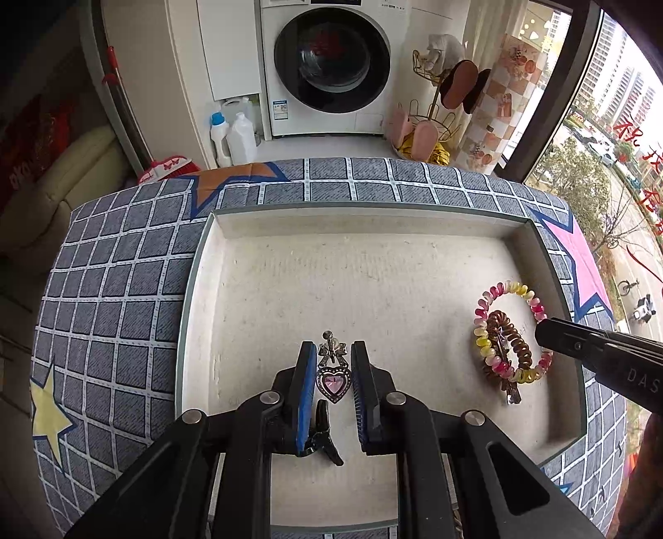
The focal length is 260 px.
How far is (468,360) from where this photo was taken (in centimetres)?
16.1

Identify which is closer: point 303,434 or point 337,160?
point 303,434

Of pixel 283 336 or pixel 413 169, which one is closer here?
pixel 283 336

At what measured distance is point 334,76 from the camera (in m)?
0.78

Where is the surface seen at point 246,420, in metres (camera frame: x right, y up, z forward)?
(-0.026, -0.040, 0.064)

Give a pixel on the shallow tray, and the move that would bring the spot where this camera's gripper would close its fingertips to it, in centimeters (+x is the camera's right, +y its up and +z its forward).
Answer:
(360, 209), offset (2.0, 9.0, 5.5)

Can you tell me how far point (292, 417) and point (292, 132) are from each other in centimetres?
133.7

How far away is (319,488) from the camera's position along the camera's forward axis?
0.400 ft

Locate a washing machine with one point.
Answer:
[331,62]

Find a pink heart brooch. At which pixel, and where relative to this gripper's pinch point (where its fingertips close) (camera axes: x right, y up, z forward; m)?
[333,381], offset (0.000, -0.014, -0.010)

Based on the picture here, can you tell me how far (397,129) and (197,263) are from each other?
3.906 feet

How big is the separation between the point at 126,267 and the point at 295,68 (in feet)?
3.46

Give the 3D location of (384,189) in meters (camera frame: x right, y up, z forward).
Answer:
(0.049, 0.091, 0.235)

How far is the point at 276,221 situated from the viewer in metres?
0.19

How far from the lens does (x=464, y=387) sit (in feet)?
0.50

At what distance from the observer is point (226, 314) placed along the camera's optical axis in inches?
6.78

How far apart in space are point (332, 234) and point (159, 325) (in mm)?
160

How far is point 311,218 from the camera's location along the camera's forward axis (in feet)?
0.62

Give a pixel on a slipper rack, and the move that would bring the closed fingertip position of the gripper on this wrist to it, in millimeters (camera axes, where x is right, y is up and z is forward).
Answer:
[434, 108], offset (485, 882, 831)

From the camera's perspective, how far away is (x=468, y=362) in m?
0.16

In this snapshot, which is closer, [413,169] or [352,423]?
[352,423]

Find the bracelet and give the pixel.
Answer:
(511,331)
